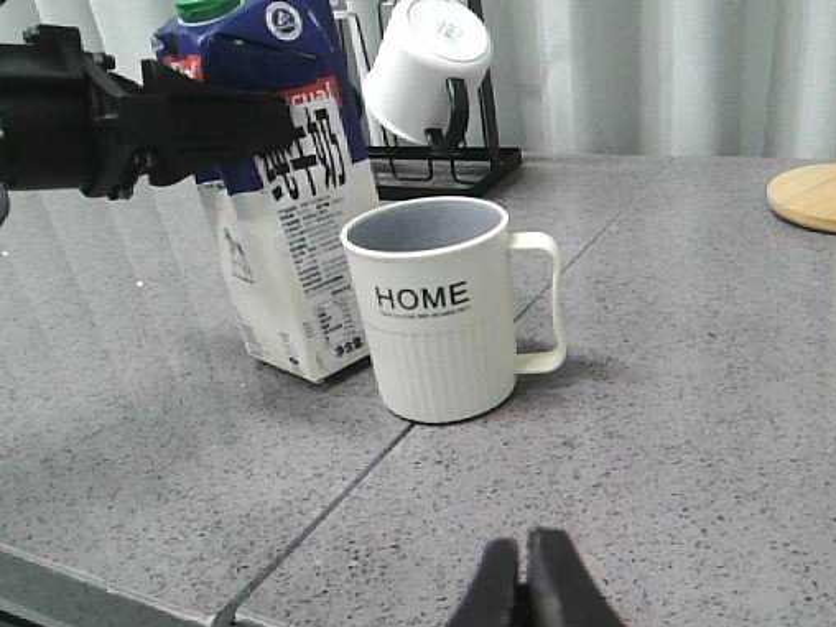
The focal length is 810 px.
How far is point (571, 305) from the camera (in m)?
0.529
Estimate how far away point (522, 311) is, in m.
0.526
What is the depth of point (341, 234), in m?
0.394
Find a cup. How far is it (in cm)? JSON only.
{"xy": [430, 255], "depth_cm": 36.8}
